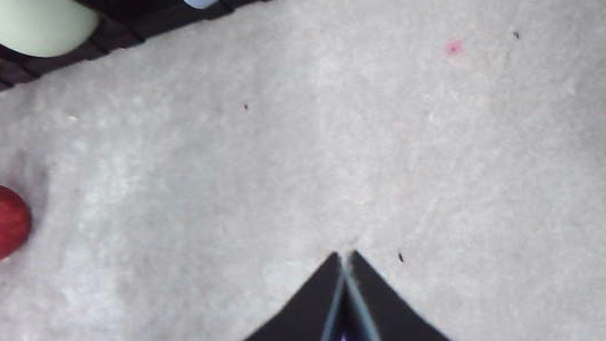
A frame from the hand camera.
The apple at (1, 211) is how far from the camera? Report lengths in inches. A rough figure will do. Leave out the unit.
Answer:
18
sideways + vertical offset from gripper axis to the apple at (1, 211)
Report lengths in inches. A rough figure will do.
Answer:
12 left and 5 down
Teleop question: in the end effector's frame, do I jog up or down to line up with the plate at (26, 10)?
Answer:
up
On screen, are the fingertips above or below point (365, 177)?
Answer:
below
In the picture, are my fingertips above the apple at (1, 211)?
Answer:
no
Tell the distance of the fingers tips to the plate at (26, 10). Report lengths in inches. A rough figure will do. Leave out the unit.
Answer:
13
